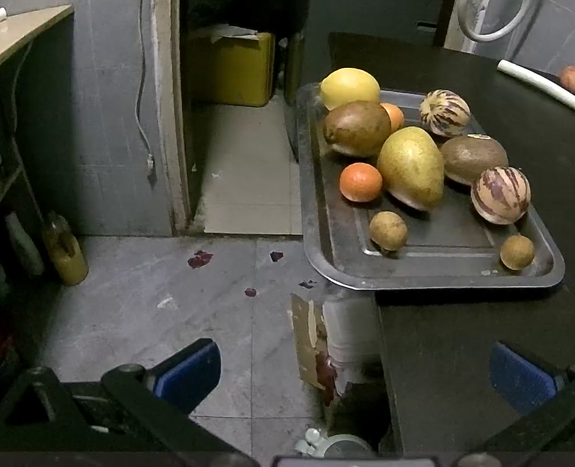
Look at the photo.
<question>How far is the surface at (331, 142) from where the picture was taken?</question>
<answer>~0.37 m</answer>
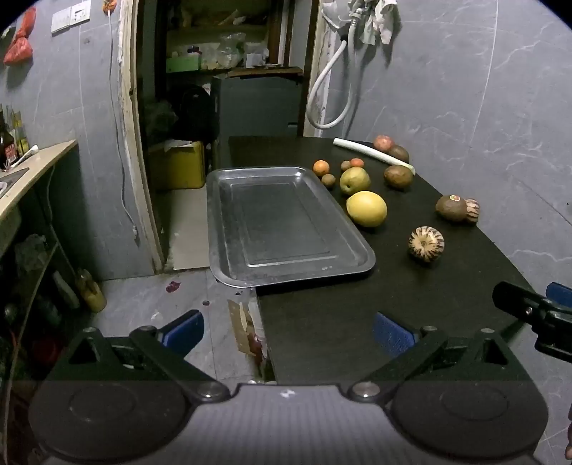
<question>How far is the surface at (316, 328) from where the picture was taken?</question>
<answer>~0.27 m</answer>
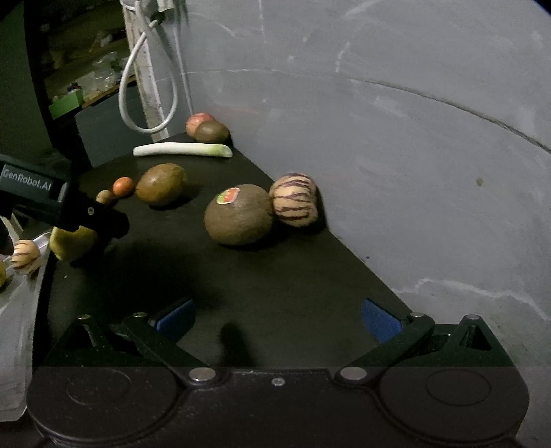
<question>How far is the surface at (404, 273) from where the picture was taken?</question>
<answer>~0.18 m</answer>
